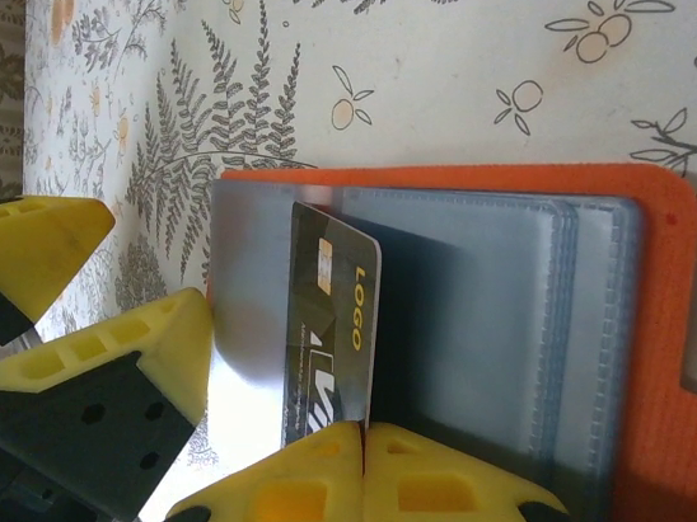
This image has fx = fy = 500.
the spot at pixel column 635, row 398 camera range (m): 0.069
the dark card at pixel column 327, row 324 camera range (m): 0.109
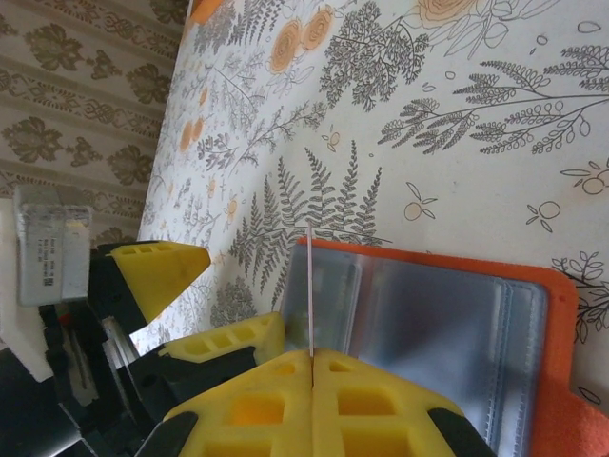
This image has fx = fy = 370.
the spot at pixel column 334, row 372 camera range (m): 0.077
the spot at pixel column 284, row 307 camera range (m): 0.201
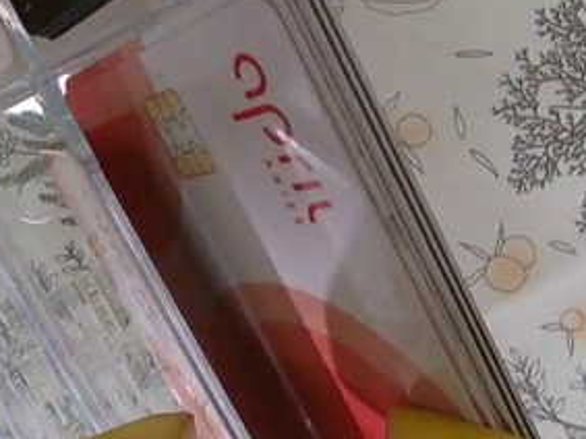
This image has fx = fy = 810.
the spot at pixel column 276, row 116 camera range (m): 0.085
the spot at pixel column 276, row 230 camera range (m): 0.094
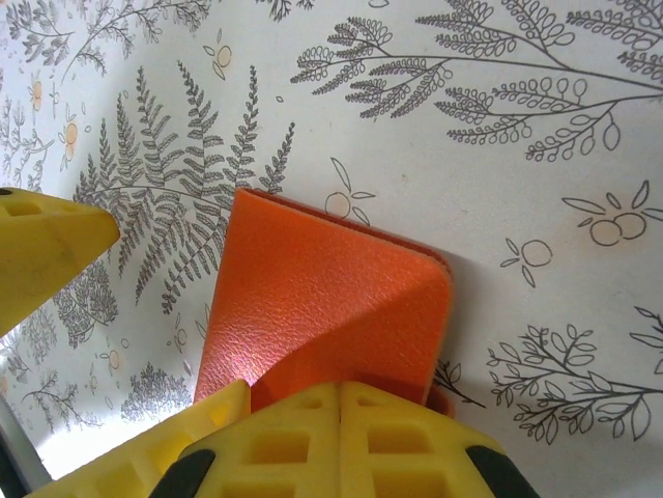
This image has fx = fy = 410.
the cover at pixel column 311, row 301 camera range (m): 0.102
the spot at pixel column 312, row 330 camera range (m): 0.102
